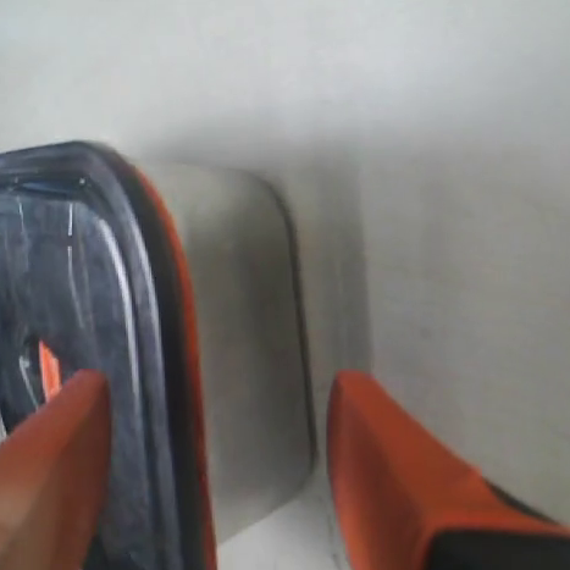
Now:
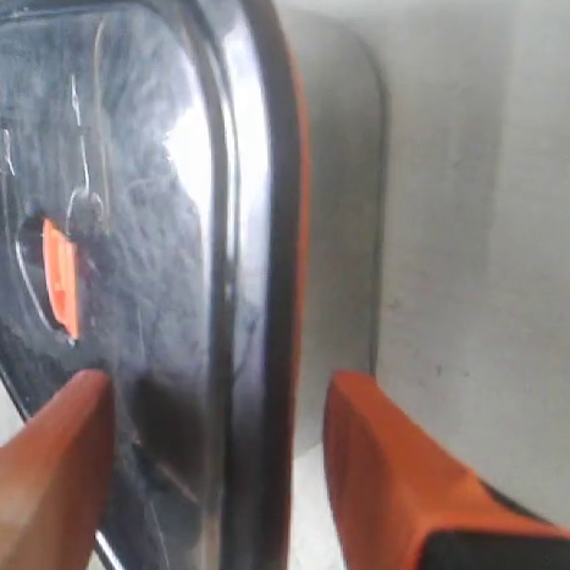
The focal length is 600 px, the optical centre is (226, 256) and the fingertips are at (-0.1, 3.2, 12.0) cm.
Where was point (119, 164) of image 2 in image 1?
[78, 303]
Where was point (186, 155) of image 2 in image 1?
[115, 300]
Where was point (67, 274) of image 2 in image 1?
[56, 381]
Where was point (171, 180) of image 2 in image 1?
[109, 315]
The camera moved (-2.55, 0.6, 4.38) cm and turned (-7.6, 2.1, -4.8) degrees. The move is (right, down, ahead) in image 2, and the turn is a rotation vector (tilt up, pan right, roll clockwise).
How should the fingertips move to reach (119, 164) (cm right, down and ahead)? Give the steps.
Same point in image 1: (78, 303)
Lens distortion: small
With the camera's turn undone = (78, 303) rotated by (7.6, -2.1, 4.8) degrees = (54, 210)
Disparity in x = 54 − 119 = -65 px
Pixels from centre = 54 − 226 = -172 px
Depth = (focal length × move right − pixels from centre × move ahead) / disparity = (600 × (-2.55) − (-172) × 4.38) / (-65) = (-1530 − (-753.36)) / (-65) = -776.64 / (-65) = 11.9 cm
Right of the camera = (x − centre x) × depth / focal length = (119 − 226) × 11.9 / 600 = -2.1 cm
Down from the camera = (y − centre y) × depth / focal length = (164 − 256) × 11.9 / 600 = -1.8 cm
Offset = (right, down, depth) − fingertips = (-2.1, -1.8, 11.9) − (-0.1, 3.2, 12.0) = (-2.0, -5.0, -0.1) cm
If I closed now, would that point be between the fingertips? no
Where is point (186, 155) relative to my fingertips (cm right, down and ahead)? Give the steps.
Same point in image 1: (115, 300)
Lens distortion: small
With the camera's turn undone = (115, 300) rotated by (7.6, -2.1, 4.8) degrees = (92, 210)
Disparity in x = 92 − 186 = -94 px
Pixels from centre = 92 − 226 = -134 px
Depth = (focal length × move right − pixels from centre × move ahead) / disparity = (600 × (-2.55) − (-134) × 4.38) / (-94) = (-1530 − (-586.92)) / (-94) = -943.08 / (-94) = 10.0 cm
Right of the camera = (x − centre x) × depth / focal length = (186 − 226) × 10.0 / 600 = -0.7 cm
Down from the camera = (y − centre y) × depth / focal length = (155 − 256) × 10.0 / 600 = -1.7 cm
Offset = (right, down, depth) − fingertips = (-0.7, -1.7, 10.0) − (-0.1, 3.2, 12.0) = (-0.6, -4.9, -2.0) cm
If I closed now, would that point be between the fingertips? no
